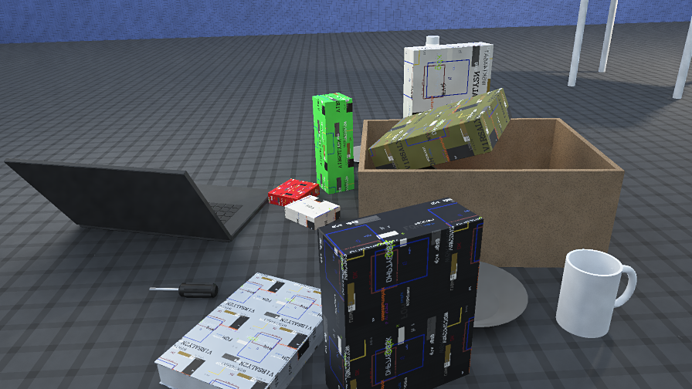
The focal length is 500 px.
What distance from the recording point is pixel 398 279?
0.507m

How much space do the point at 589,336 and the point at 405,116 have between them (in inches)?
24.92

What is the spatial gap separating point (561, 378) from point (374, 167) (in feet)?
1.939

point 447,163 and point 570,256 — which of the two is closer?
point 570,256

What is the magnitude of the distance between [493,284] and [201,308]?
0.443 m

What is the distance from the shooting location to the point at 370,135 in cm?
105.6

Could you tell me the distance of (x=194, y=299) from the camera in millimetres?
771

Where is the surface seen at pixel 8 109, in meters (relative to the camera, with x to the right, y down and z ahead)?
(-1.315, -0.333, 1.958)

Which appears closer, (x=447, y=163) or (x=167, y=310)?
(x=167, y=310)

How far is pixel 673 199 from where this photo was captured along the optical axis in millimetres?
1052

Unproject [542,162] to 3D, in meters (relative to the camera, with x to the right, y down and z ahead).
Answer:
(0.414, -0.067, 1.057)

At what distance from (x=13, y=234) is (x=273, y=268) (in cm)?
55.0

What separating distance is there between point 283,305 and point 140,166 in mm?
807

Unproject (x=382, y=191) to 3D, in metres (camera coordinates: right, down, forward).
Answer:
(0.058, -0.005, 0.789)

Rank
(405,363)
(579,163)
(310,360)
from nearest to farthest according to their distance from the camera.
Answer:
1. (405,363)
2. (310,360)
3. (579,163)

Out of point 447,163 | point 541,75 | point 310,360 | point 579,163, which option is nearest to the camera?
point 310,360

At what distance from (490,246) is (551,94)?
134.5 centimetres

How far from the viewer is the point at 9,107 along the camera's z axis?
1.982m

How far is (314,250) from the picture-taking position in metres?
0.897

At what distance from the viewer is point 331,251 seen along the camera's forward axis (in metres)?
0.491

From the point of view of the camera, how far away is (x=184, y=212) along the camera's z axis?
2.840ft

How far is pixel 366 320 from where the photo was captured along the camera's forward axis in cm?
50.8
